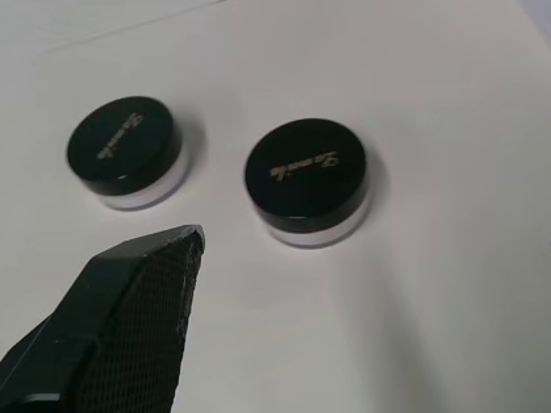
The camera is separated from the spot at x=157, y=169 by 9.7 in.
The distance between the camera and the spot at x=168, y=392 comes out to 3.3 in.
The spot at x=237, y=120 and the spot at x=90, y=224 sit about 3.5 in from each other.
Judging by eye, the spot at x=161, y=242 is 3.4 in from the camera.
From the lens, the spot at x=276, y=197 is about 8.4 in away.
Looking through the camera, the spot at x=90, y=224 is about 10.1 in away.
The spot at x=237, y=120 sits 10.8 in from the camera.
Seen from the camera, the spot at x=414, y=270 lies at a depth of 8.1 in.
